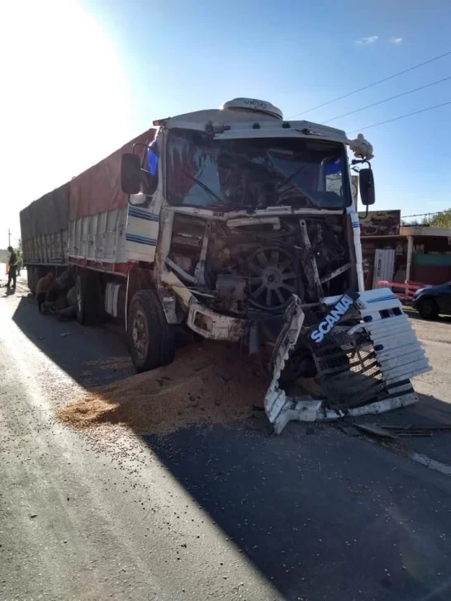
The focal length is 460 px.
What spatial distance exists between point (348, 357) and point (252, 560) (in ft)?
8.82

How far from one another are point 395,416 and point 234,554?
264 cm

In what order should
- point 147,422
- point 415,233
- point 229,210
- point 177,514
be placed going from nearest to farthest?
1. point 177,514
2. point 147,422
3. point 229,210
4. point 415,233

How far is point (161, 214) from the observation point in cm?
527

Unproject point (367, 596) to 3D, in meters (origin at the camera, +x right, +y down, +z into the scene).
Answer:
(0.70, 1.45, 2.27)

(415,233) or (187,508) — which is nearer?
(187,508)

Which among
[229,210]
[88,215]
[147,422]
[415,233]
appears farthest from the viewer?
[415,233]

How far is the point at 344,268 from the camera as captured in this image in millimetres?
5676

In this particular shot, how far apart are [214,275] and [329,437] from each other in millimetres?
2245

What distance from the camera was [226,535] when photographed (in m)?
2.75

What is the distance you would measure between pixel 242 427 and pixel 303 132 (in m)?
3.43

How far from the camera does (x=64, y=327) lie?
10609 millimetres

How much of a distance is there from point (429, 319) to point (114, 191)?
1065 centimetres

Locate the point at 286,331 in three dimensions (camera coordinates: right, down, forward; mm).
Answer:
(571, 291, 4359)

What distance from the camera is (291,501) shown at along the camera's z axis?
10.2 ft

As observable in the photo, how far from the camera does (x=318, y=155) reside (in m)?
5.69

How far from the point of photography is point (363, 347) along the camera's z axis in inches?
185

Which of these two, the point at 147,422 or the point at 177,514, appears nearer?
the point at 177,514

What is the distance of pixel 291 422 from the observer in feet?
14.4

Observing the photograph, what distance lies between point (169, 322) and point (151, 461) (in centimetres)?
194

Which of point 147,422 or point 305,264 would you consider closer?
point 147,422

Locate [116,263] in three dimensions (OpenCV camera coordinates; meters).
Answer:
(-1.83, -0.62, 7.81)

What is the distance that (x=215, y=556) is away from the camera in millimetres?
2557
